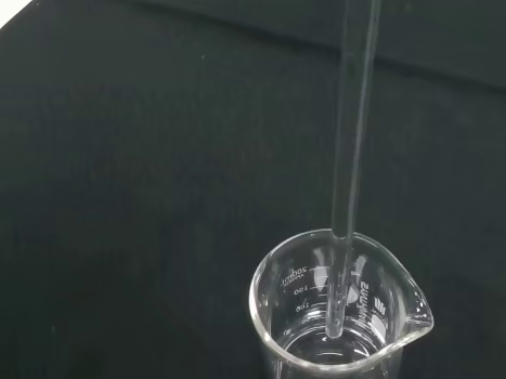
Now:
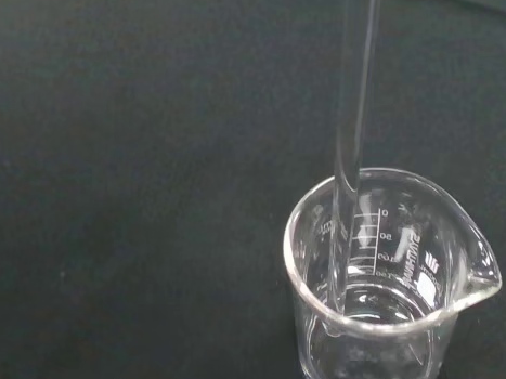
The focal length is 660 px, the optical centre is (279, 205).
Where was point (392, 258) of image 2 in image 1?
[346, 303]
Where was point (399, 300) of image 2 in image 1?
[356, 338]
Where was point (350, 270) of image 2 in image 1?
[310, 315]
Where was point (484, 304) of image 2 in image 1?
[433, 339]
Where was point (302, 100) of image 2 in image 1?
[267, 159]
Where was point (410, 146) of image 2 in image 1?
[364, 198]
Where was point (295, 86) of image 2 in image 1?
[260, 146]
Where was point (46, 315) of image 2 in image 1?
[41, 368]
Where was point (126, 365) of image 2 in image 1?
out of view
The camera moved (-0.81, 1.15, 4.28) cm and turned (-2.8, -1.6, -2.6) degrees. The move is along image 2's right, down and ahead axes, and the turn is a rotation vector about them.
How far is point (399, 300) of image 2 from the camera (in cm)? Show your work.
In image 1: (356, 338)
Lens distortion: small
Corrected for the turn = (356, 338) rotated by (2.8, 1.6, 2.6) degrees = (369, 309)
Disparity in x = 369 - 399 = -30 px
Pixels from centre = 369 - 279 = 90 px
Depth = (focal length * move right - pixels from centre * move ahead) / disparity = (660 * (-0.81) - 90 * 4.28) / (-30) = (-534.6 - 385.2) / (-30) = -919.8 / (-30) = 30.7 cm
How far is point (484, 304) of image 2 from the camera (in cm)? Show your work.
In image 1: (433, 339)
Lens distortion: small
Corrected for the turn = (433, 339) rotated by (2.8, 1.6, 2.6) degrees = (446, 314)
Disparity in x = 446 - 484 = -38 px
Pixels from centre = 446 - 279 = 167 px
Depth = (focal length * move right - pixels from centre * move ahead) / disparity = (660 * (-0.81) - 167 * 4.28) / (-38) = (-534.6 - 714.76) / (-38) = -1249.36 / (-38) = 32.9 cm
